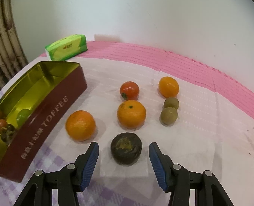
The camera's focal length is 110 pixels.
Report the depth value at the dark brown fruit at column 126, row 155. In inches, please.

Roughly 4.2in from the viewpoint.

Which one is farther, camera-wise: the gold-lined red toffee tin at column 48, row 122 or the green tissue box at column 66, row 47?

the green tissue box

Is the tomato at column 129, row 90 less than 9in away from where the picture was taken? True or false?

True

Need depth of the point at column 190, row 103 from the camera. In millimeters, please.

Its depth is about 184mm.

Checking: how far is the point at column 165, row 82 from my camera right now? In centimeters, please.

The camera is 17.9cm from the point at column 165, row 82.

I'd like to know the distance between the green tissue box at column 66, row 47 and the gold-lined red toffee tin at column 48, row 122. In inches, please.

Approximately 10.6in.

